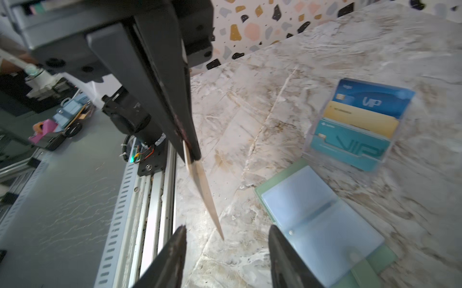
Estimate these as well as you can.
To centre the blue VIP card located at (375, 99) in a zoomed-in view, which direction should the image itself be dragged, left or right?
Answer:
left
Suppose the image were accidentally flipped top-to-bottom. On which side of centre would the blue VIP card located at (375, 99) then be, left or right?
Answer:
right
